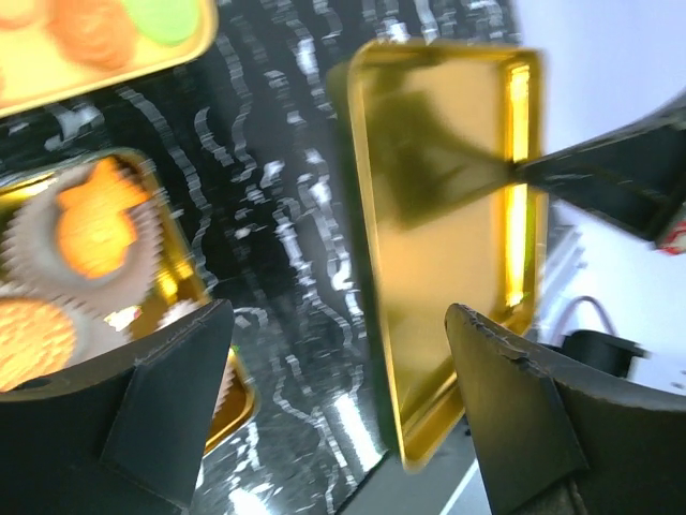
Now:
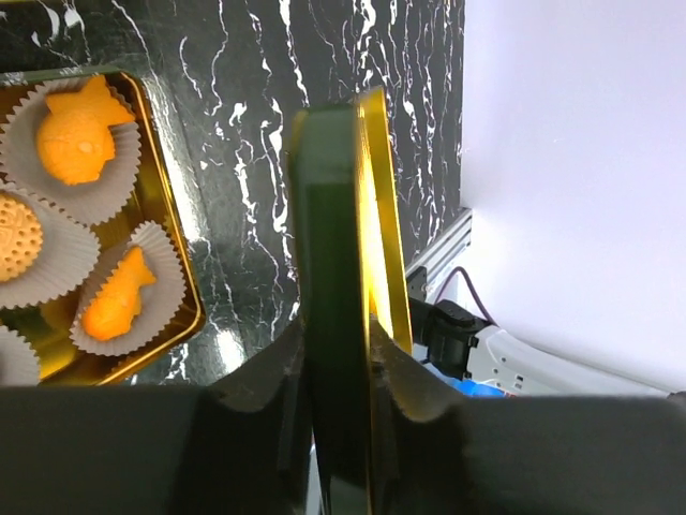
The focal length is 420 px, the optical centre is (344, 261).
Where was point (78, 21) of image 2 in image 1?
[96, 117]
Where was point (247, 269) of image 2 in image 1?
[311, 336]
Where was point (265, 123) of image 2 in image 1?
[304, 177]
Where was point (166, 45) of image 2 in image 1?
[183, 121]
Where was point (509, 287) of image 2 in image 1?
[646, 307]
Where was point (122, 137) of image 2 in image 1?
[142, 219]
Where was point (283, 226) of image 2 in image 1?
[347, 282]
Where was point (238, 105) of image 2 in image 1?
[269, 165]
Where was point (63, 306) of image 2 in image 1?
hidden
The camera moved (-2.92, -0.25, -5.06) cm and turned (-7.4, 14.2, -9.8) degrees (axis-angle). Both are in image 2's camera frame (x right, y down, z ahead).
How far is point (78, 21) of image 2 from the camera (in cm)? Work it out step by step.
In image 1: (96, 117)
Lens distortion: small
With the camera's turn undone = (96, 117) rotated by (7.4, -14.2, 9.8) degrees = (-54, -49)
Disparity in x = -54 - 78 = -132 px
Pixels from centre = -54 - 344 = -398 px
Depth = (focal length * move right - pixels from centre * move ahead) / disparity = (420 * (-2.92) - (-398) * (-5.06)) / (-132) = (-1226.4 - 2013.88) / (-132) = -3240.28 / (-132) = 24.5 cm
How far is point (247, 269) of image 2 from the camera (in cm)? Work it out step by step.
In image 1: (311, 336)
Lens distortion: small
With the camera's turn undone = (311, 336) rotated by (7.4, -14.2, 9.8) degrees = (195, 267)
Disparity in x = 195 - 247 = -52 px
Pixels from centre = 195 - 344 = -149 px
Depth = (focal length * move right - pixels from centre * move ahead) / disparity = (420 * (-2.92) - (-149) * (-5.06)) / (-52) = (-1226.4 - 753.94) / (-52) = -1980.34 / (-52) = 38.1 cm
